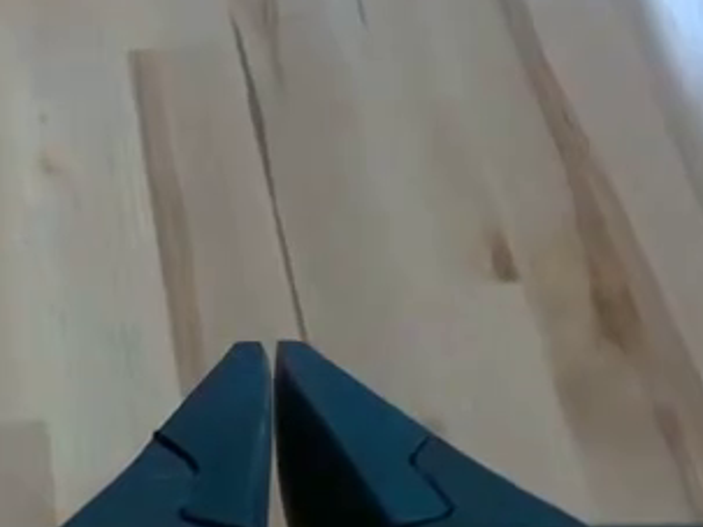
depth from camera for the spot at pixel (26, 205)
24.7cm from the camera.
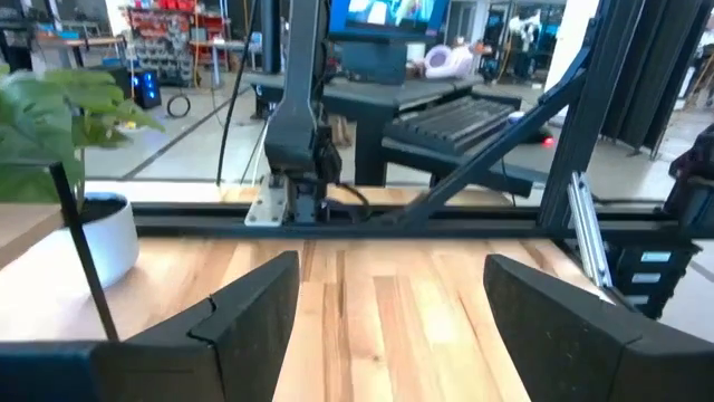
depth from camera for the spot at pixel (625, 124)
371.4cm from the camera.
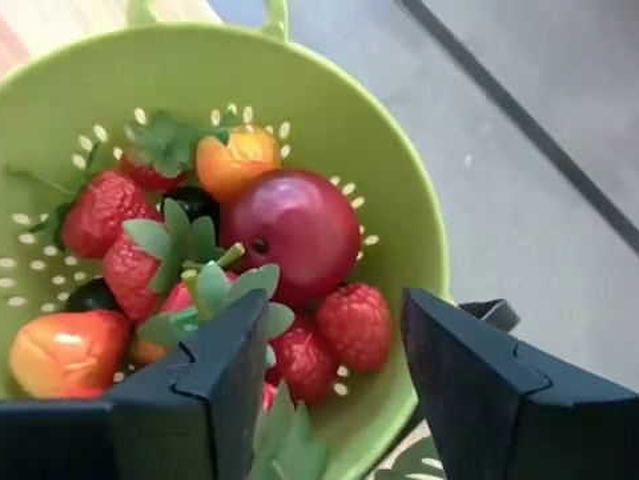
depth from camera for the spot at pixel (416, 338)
10.0cm from the camera.
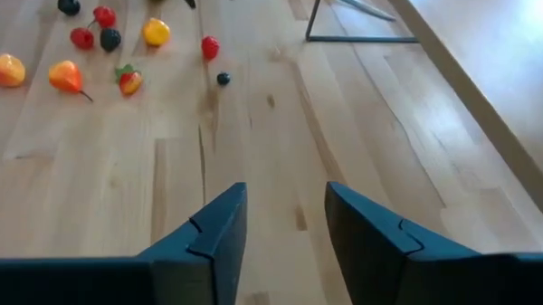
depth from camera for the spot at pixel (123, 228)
23.7cm from the camera.
